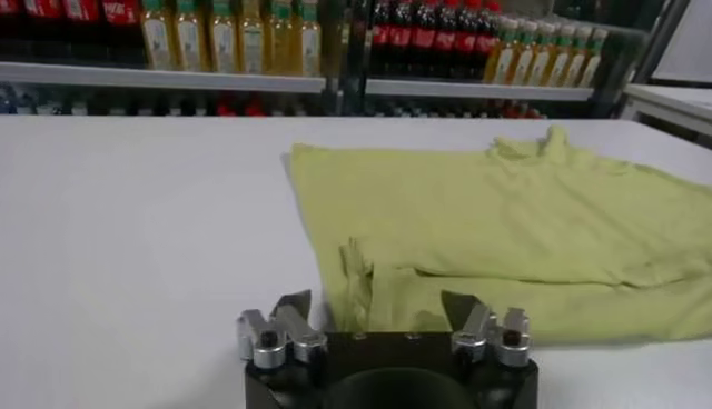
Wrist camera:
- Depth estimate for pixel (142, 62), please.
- 34.2 in
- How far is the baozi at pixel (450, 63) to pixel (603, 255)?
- Can't see any baozi
